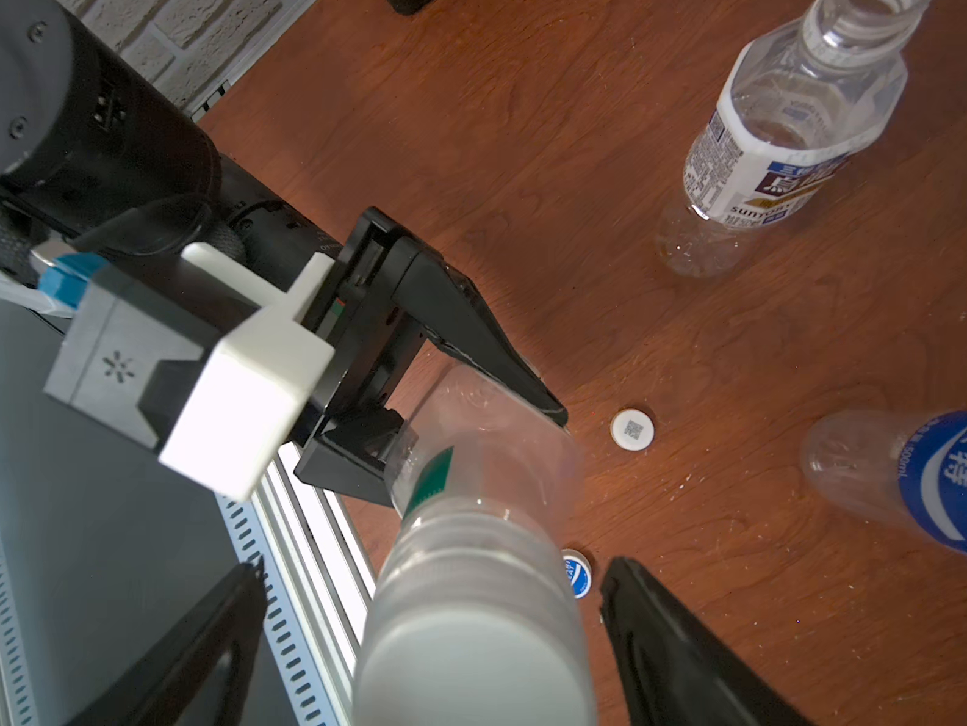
### Is the gripper currently to the right of the small white cap, so that it must move left?
No

### Along the approach vector, what's the offset from the TCP to the small white cap in inches? Round it.
In the pointing direction, the distance still to close between the jaws and the small white cap is 8 inches.

